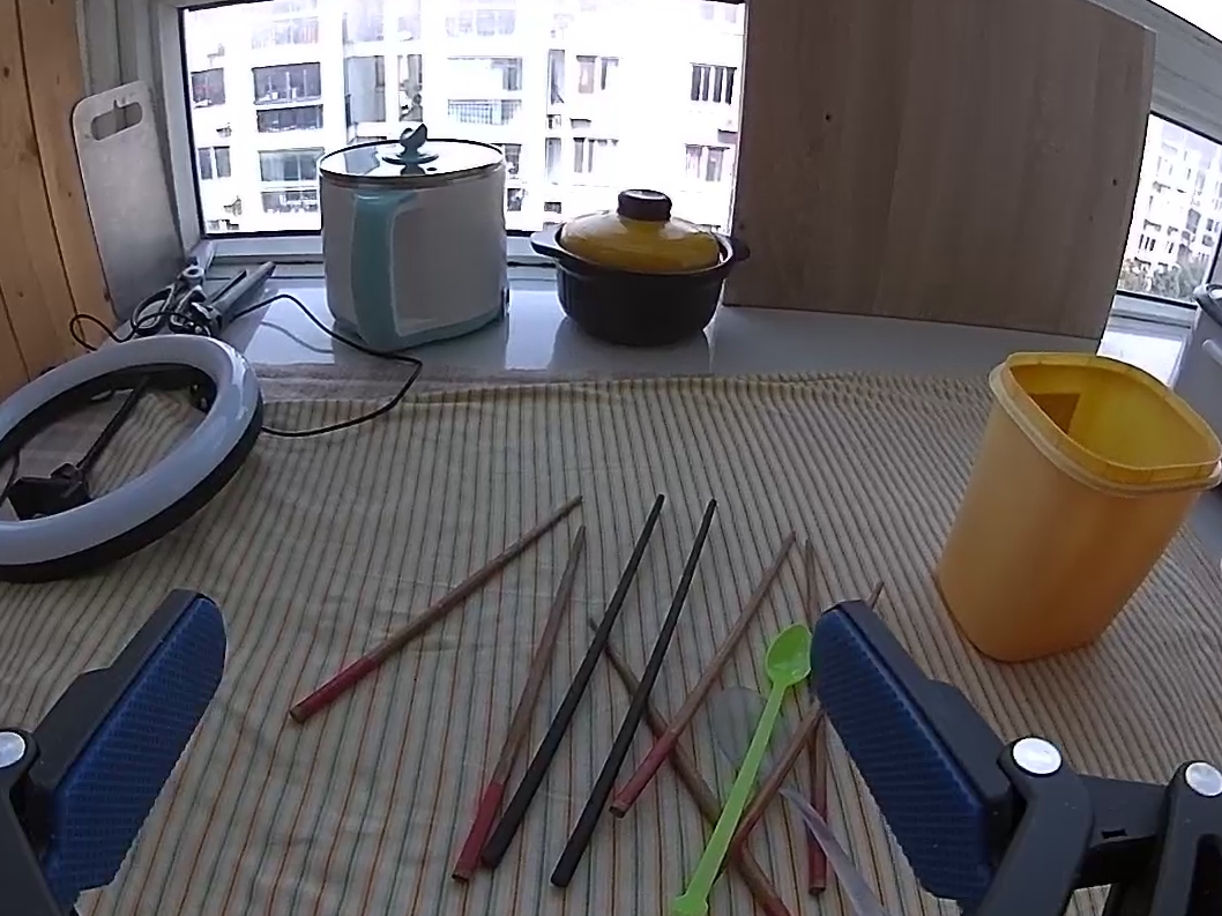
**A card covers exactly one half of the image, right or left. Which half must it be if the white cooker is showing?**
Right.

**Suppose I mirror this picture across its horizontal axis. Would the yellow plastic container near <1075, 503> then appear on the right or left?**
Right.

